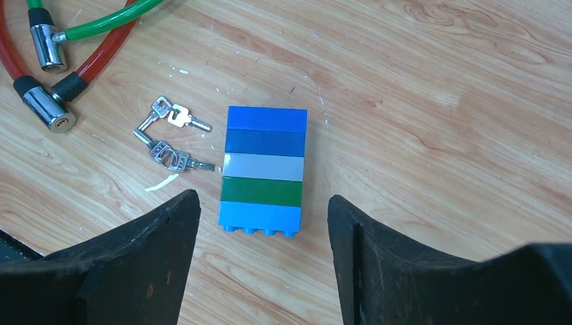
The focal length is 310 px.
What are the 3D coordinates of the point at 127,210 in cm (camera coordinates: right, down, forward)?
(-14.4, 4.4, 27.8)

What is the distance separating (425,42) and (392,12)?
0.135 feet

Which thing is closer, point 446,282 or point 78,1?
point 446,282

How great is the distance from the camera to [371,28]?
0.952 ft

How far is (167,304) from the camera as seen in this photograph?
0.106m

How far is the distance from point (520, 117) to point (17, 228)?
46.5 centimetres

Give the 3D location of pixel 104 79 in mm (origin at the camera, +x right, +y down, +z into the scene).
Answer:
(-177, -81, 295)

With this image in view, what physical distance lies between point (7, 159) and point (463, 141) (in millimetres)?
423

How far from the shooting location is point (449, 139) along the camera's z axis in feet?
0.901

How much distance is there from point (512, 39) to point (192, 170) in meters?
0.310

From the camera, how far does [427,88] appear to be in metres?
0.281

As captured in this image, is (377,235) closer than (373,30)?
Yes

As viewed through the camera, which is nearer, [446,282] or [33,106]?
[446,282]

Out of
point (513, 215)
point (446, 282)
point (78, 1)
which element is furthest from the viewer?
point (78, 1)

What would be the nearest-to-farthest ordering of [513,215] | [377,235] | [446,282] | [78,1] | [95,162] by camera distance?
[446,282] → [377,235] → [513,215] → [95,162] → [78,1]

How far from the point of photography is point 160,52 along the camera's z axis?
0.972ft

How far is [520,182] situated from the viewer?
0.879 ft

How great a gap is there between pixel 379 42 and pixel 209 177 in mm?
198

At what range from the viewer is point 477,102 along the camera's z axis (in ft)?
0.911

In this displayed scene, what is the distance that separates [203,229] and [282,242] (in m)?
0.070

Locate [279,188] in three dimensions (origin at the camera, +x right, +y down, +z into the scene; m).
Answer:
(-0.005, 0.020, 0.244)

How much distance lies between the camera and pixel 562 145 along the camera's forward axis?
0.270 metres

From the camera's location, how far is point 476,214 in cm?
26.6
